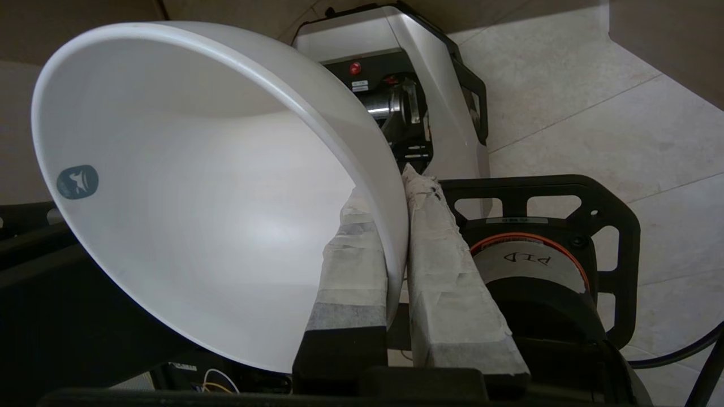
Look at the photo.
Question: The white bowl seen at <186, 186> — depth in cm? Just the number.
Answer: 18.9

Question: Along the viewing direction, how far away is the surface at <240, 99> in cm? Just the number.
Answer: 16.6

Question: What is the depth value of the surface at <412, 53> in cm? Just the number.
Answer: 84.3

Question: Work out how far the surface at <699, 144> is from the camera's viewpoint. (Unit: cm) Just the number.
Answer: 98.1

